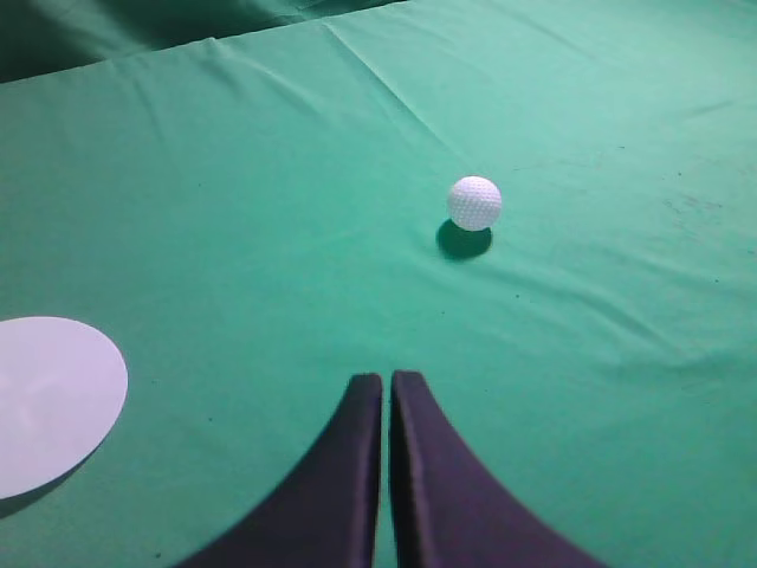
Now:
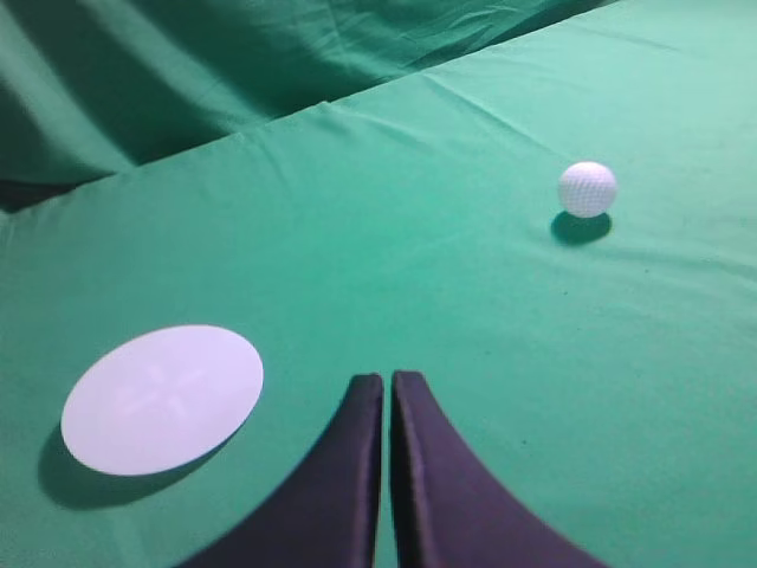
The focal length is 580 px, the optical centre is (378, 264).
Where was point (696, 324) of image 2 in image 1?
[552, 358]
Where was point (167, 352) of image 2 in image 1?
[14, 346]
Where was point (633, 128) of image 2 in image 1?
[522, 132]
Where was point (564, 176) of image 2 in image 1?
[455, 189]
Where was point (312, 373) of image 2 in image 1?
[182, 383]
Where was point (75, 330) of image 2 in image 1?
out of view
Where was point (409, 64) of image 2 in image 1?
[309, 7]
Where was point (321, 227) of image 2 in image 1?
[200, 203]
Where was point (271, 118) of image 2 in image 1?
[149, 48]
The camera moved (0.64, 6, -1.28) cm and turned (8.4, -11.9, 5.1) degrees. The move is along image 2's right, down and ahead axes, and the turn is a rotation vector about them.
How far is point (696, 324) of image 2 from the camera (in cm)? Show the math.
In image 1: (552, 358)
Lens distortion: small
With the camera's turn undone = (552, 358) rotated by (-8.4, 11.9, -5.1) degrees = (717, 438)
Parallax in y = 438 − 324 = 114 px
Pixels from centre = 438 − 264 = 174 px
Depth = (focal length × move down − pixels from centre × move ahead) / parallax = (580 × 6 − 174 × (-1.28)) / 114 = (3480 − (-222.72)) / 114 = 3702.72 / 114 = 32.5 cm
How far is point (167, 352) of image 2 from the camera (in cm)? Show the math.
In image 1: (14, 346)
Lens distortion: small
With the camera's turn undone = (14, 346) rotated by (-8.4, 11.9, -5.1) degrees = (167, 448)
Parallax in y = 448 − 352 = 96 px
Pixels from centre = 448 − 264 = 184 px
Depth = (focal length × move down − pixels from centre × move ahead) / parallax = (580 × 6 − 184 × (-1.28)) / 96 = (3480 − (-235.52)) / 96 = 3715.52 / 96 = 38.7 cm
